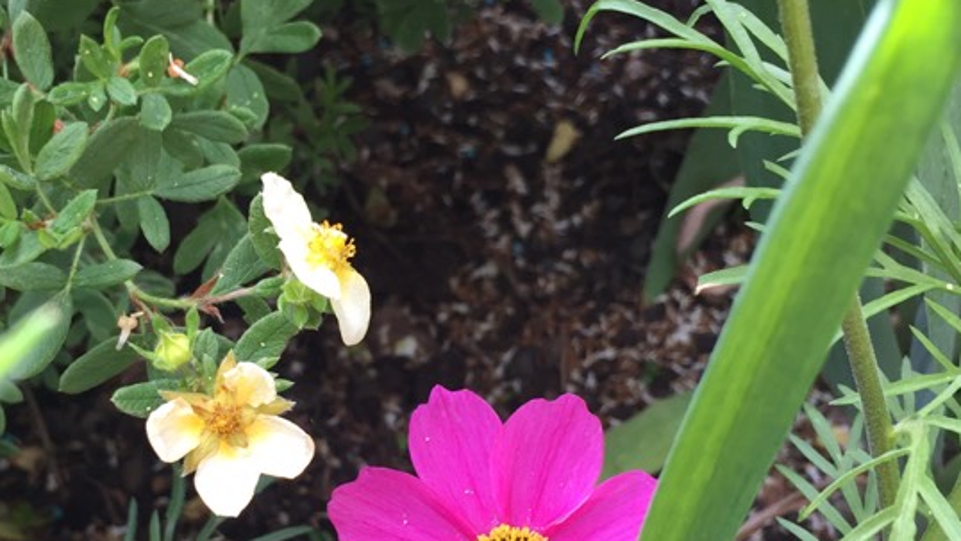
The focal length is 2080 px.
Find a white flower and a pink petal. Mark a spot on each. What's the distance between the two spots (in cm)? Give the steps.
White flower: at (318, 256), depth: about 34.5 cm
Pink petal: at (458, 456), depth: about 40.0 cm
Offset across the image: about 5.0 cm
Depth offset = 40.0 - 34.5 = 5.5 cm
Total distance = sqrt(offset across the image^2 + depth offset^2) = sqrt(5.0^2 + 5.5^2) = 7.4 cm
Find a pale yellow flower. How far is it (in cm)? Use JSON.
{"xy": [231, 436], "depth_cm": 35.7}
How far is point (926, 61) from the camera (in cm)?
24.0
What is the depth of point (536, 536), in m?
0.405
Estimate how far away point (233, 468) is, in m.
0.356
